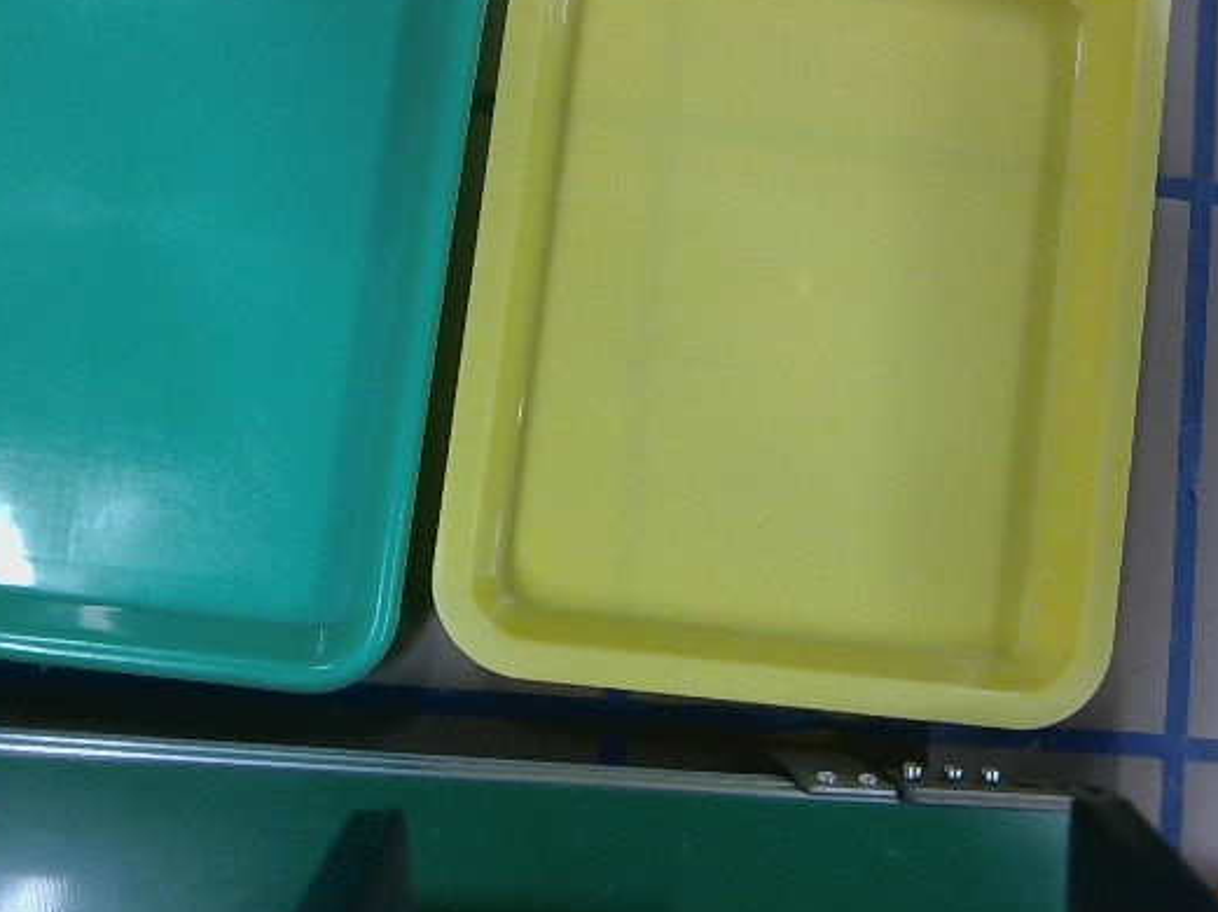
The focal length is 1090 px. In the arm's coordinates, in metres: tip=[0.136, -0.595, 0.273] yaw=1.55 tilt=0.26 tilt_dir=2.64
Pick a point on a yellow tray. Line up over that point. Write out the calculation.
Yellow tray: at (793, 424)
Spot straight below the gripper: (607, 671)
Gap right in the picture ≈ 0.079 m
Gap up in the picture ≈ 0.095 m
Picture right, in the arm's axes = (cos(yaw), sin(yaw)) = (cos(1.55), sin(1.55)) = (0.021, 1.000)
Picture up, in the arm's axes = (-sin(yaw), cos(yaw)) = (-1.000, 0.021)
Move = gap right × picture right + gap up × picture up = 0.079 × (0.021, 1.000) + 0.095 × (-1.000, 0.021) = (-0.093, 0.081) m
Goal = tip + move = (0.136, -0.595) + (-0.093, 0.081) = (0.043, -0.514) m
Distance to move = √((-0.093)² + 0.081²) = 0.123 m
Lined up already (within 0.02 m)? 0.123 ≥ 0.02, so no
